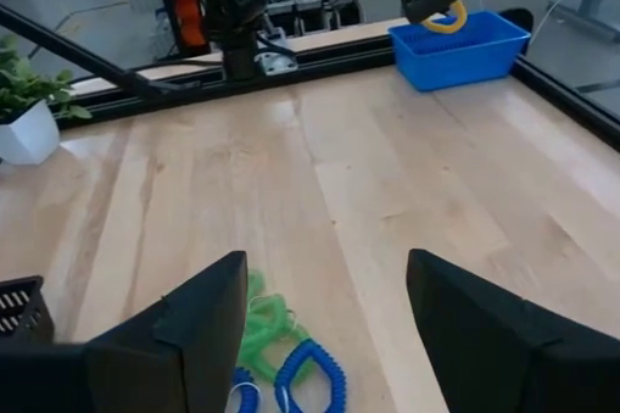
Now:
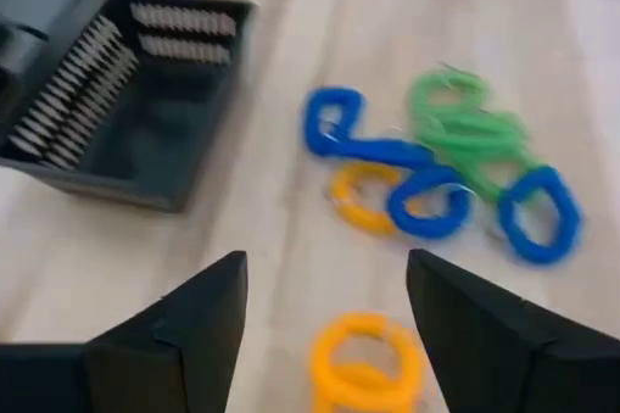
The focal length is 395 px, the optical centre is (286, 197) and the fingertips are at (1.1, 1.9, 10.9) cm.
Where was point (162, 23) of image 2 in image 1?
out of view
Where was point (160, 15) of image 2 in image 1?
out of view
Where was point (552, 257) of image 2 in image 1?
out of view
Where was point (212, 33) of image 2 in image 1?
[17, 303]
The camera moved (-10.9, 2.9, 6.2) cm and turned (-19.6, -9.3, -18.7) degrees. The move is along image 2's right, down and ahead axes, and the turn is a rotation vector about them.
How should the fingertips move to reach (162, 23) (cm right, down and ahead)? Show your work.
Match in image 1: out of view, so can't triangulate
Estimated depth ≈ 28.8 cm
Right of the camera = (x − centre x) × depth ÷ focal length = (162 − 286) × 28.8 ÷ 395 = -9.0 cm
Down from the camera = (y − centre y) × depth ÷ focal length = (23 − 197) × 28.8 ÷ 395 = -12.7 cm
Offset = (right, down, depth) − fingertips = (-9.0, -12.7, 28.8) − (1.1, 1.9, 10.9) = (-10.1, -14.6, 17.9) cm
Between the fingers? no
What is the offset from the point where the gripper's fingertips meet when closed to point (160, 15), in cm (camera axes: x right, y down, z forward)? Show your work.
Match in image 1: out of view, so can't triangulate
Estimated depth ≈ 28.3 cm
Right of the camera ≈ -9.2 cm
Down from the camera ≈ -13.2 cm
Offset = (right, down, depth) − fingertips = (-9.2, -13.2, 28.3) − (1.1, 1.9, 10.9) = (-10.3, -15.1, 17.4) cm
Between the fingers? no
